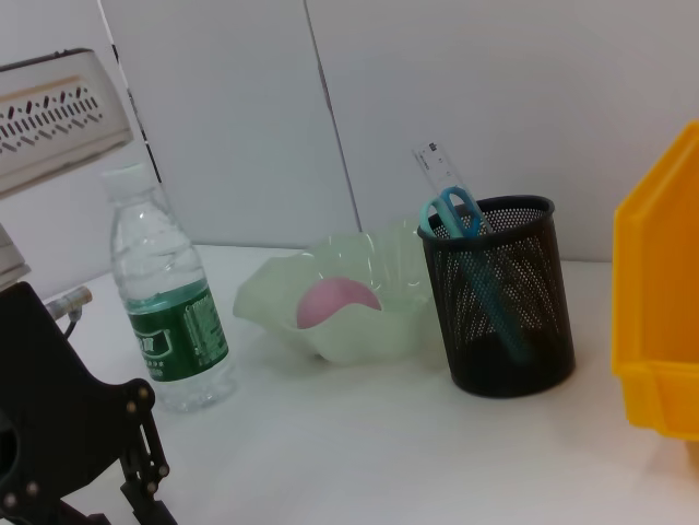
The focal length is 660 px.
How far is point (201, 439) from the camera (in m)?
0.449
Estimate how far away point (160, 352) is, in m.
0.469
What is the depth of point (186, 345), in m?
0.470
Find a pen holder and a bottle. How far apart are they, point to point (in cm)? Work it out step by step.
Pen holder: at (513, 261), depth ≈ 37.9 cm
Bottle: at (156, 263), depth ≈ 45.7 cm
Offset across the image ≈ 22.8 cm
Depth offset = 45.7 − 37.9 = 7.8 cm
Distance = √(offset across the image² + depth offset²) = √(22.8² + 7.8²) = 24.1 cm
